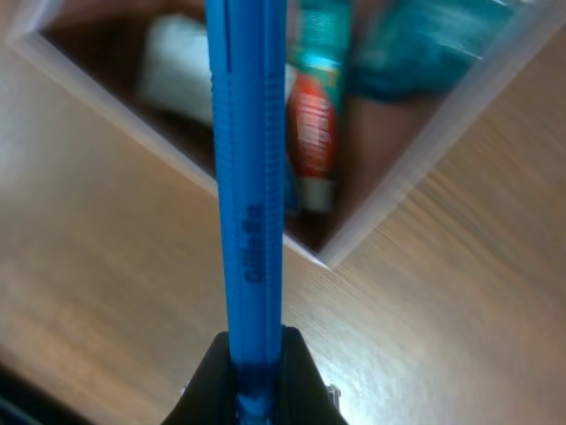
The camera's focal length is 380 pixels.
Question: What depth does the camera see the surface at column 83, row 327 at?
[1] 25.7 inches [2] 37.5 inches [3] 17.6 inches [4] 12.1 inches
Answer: 4

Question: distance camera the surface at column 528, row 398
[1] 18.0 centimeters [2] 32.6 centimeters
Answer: 2

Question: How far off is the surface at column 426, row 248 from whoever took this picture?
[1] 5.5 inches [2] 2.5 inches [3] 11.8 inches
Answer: 3

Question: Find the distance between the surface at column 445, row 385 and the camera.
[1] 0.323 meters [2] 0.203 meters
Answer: 1

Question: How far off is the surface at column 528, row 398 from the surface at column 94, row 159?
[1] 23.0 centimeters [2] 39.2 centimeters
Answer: 2

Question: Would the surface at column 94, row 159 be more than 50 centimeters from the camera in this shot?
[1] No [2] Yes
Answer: 1

